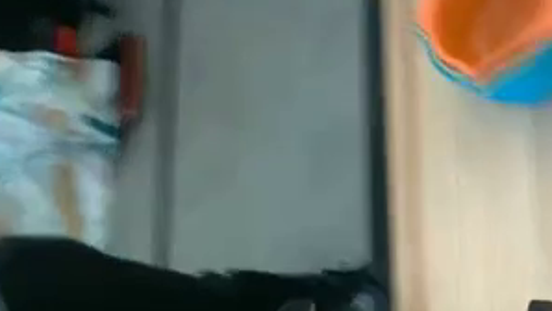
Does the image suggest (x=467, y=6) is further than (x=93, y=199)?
No

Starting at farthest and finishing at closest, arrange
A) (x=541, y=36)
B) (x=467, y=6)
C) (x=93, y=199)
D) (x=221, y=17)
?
(x=93, y=199), (x=221, y=17), (x=467, y=6), (x=541, y=36)

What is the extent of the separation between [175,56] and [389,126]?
1.890m

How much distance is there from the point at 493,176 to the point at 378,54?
138 mm

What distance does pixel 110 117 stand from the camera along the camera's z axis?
2.331 meters

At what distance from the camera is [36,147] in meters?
2.281

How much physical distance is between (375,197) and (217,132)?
1.537 meters

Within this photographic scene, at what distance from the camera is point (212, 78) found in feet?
6.630

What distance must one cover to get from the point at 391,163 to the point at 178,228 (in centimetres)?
162.2

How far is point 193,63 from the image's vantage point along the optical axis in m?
2.125

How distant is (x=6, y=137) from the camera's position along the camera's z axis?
7.265ft

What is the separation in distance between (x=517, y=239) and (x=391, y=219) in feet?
0.303

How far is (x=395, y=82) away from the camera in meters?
0.422

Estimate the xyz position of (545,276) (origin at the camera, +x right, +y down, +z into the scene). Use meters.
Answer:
(0.147, 0.066, 0.307)

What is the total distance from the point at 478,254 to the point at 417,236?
0.152 feet

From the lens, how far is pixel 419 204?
0.381 meters

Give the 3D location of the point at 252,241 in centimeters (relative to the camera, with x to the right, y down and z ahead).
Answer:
(-5.9, 23.9, 166.5)

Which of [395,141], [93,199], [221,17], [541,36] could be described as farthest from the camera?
[93,199]

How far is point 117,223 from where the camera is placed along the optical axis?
227.1 cm

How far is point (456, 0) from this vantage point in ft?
1.089

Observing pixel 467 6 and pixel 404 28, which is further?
pixel 404 28

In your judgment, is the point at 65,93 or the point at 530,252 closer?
the point at 530,252

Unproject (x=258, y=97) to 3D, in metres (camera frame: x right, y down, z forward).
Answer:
(-0.044, -0.166, 1.814)
